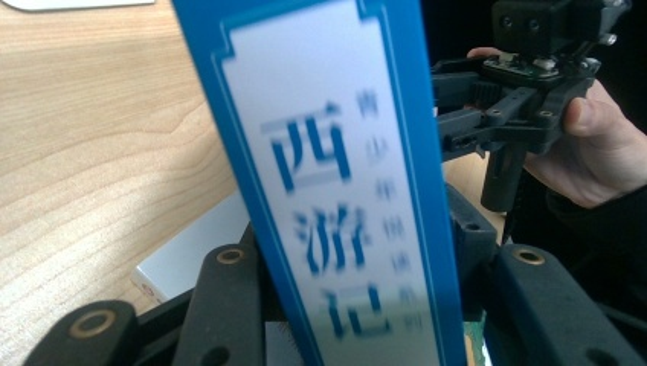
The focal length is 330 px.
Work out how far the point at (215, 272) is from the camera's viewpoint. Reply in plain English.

The depth of the point at (215, 272) is 6.9 centimeters.

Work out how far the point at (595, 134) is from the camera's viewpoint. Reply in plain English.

The depth of the point at (595, 134) is 20.9 centimeters.

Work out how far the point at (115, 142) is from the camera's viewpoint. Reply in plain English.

The depth of the point at (115, 142) is 16.8 centimeters.

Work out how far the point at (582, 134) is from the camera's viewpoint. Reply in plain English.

The depth of the point at (582, 134) is 20.1 centimeters.

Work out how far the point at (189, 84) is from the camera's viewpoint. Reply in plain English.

The depth of the point at (189, 84) is 21.4 centimeters.

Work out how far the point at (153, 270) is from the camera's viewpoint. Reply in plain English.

The depth of the point at (153, 270) is 13.5 centimeters.

